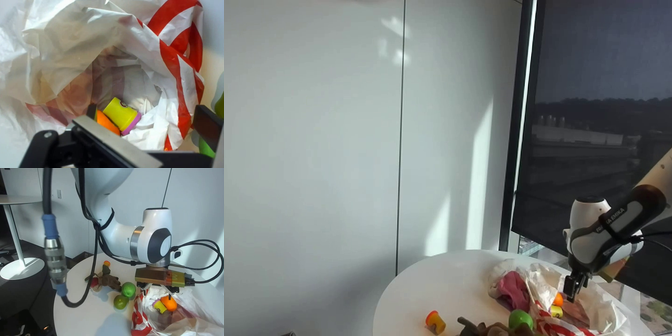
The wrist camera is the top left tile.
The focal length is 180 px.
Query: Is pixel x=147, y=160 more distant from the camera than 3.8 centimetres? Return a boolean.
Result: True
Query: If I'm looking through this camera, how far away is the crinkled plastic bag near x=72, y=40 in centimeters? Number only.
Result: 24.0
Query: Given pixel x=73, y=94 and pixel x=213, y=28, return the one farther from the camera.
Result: pixel x=73, y=94
